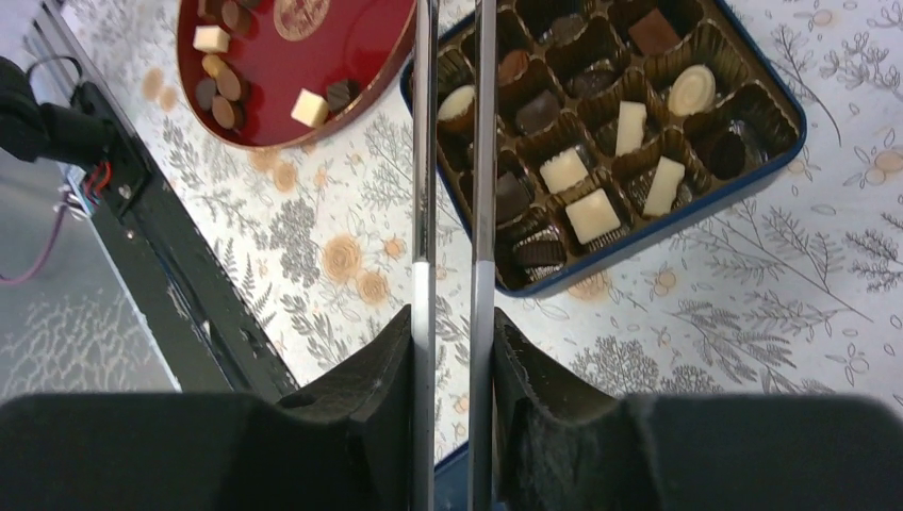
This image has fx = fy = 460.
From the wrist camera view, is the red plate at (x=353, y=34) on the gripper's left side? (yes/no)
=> yes
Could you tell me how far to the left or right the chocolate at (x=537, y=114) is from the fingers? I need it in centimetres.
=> 5.5 centimeters to the right
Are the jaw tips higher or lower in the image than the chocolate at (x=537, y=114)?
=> lower
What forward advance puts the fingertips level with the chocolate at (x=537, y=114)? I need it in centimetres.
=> roughly 19.4 centimeters
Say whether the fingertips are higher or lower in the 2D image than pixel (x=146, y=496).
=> higher
